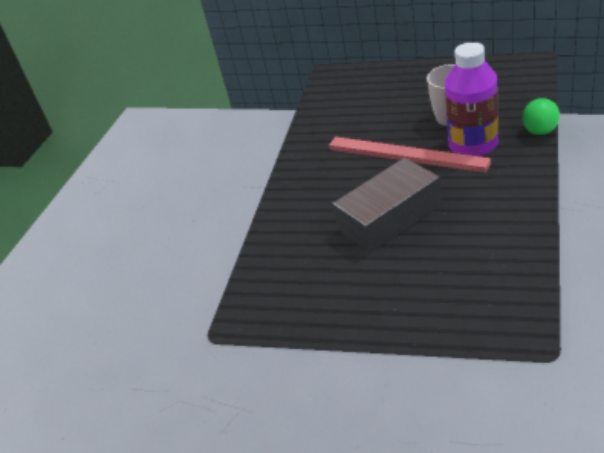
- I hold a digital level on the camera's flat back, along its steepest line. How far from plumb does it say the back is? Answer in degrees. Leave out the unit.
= 40
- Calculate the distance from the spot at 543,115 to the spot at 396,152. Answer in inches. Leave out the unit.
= 6.5
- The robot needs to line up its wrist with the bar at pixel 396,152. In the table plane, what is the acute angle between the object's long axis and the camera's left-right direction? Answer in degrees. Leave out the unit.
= 28
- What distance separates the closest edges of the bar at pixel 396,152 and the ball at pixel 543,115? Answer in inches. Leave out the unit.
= 2.3
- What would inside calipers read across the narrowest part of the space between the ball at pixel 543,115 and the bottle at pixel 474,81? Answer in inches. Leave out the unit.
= 1.1
